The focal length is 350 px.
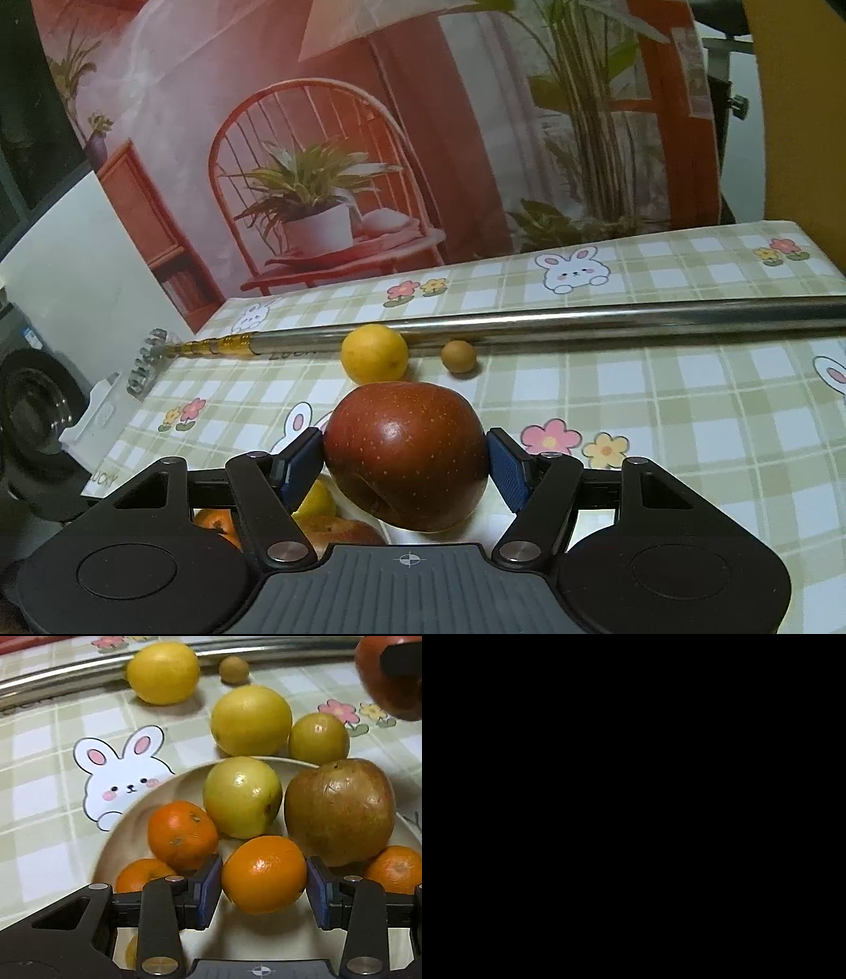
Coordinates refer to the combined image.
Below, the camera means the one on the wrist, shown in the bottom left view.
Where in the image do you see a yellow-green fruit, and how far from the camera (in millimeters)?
(243, 796), 180 millimeters

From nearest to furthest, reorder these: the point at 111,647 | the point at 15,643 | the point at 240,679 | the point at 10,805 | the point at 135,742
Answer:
1. the point at 10,805
2. the point at 135,742
3. the point at 240,679
4. the point at 111,647
5. the point at 15,643

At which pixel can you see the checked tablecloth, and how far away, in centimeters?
[13, 802], 22.1 centimeters

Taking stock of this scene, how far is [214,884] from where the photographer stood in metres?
0.131

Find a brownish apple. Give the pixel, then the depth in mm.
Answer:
(339,811), 162 mm

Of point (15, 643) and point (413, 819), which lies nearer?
point (413, 819)

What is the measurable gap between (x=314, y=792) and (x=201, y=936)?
94 millimetres

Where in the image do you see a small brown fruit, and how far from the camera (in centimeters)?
(233, 670), 30.6 centimeters

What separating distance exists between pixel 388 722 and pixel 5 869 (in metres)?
0.344

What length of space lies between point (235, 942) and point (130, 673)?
0.716 feet

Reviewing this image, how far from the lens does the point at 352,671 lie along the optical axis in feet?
1.173

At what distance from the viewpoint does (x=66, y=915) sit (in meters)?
0.088

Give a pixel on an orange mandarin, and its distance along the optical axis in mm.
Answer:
[263, 874], 134 mm

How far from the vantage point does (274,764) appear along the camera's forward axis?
0.218m

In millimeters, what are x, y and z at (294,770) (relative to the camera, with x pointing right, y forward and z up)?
(54, 220, 24)

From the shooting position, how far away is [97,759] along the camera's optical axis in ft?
0.819

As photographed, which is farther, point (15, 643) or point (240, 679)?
point (15, 643)

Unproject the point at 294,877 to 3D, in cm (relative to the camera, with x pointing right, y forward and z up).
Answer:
(3.3, 13.6, -2.8)

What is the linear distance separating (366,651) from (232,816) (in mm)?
117

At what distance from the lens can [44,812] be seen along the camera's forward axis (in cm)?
21.8

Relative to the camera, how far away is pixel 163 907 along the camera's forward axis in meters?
0.092

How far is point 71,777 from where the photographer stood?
0.780ft

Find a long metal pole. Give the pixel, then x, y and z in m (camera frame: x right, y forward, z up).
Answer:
(35,678), at (-0.164, 0.273, 0.111)
